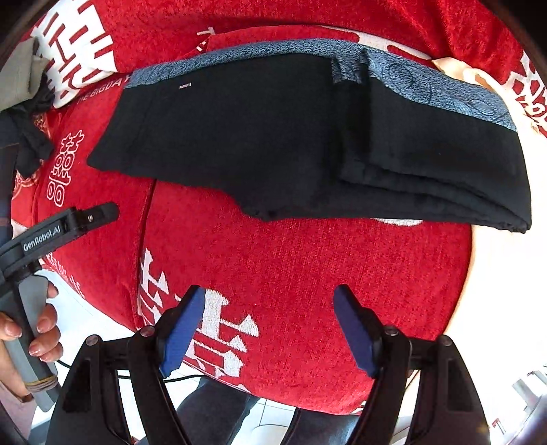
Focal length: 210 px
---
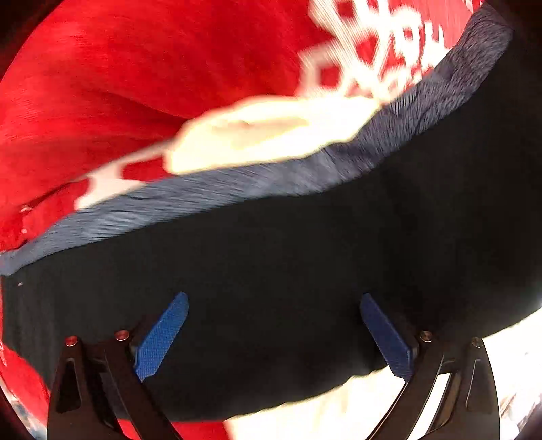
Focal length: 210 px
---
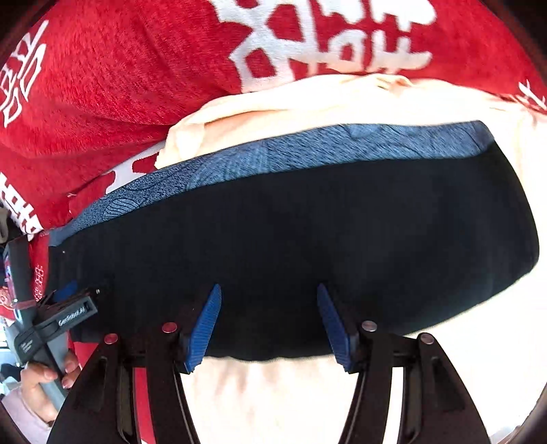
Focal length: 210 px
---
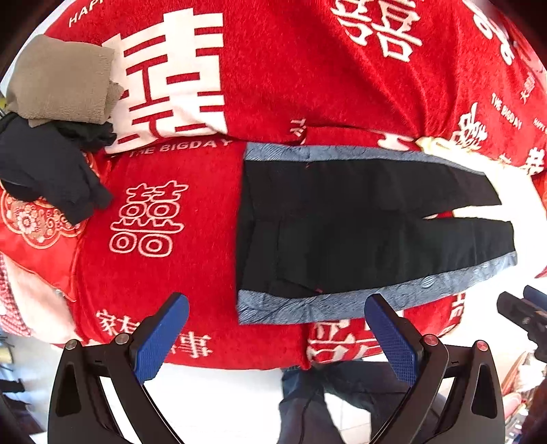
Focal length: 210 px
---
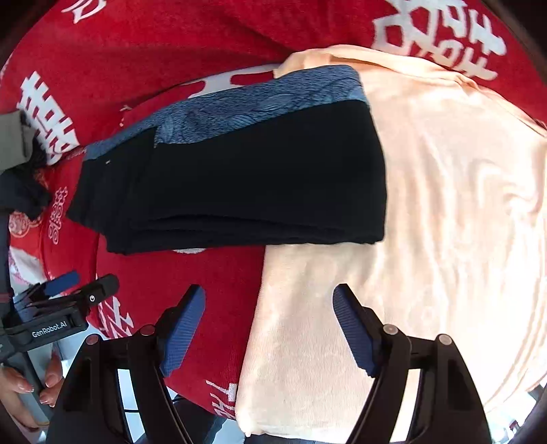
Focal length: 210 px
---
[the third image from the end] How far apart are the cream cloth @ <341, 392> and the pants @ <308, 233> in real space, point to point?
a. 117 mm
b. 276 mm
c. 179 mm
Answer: a.
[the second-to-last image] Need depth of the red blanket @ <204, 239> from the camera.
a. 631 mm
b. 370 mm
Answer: b.
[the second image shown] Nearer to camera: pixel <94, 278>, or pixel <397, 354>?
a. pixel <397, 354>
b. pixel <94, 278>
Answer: a.
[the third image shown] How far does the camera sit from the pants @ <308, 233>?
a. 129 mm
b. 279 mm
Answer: a.
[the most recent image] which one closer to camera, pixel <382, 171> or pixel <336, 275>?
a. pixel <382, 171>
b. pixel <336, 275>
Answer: a.
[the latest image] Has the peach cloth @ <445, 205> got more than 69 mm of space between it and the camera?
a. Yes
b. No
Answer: a.
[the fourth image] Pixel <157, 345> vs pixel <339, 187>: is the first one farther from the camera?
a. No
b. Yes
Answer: a.
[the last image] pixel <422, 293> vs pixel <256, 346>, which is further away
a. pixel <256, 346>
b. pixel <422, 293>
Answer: a.
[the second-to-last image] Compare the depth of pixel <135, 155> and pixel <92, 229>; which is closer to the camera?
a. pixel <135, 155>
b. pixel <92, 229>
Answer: b.
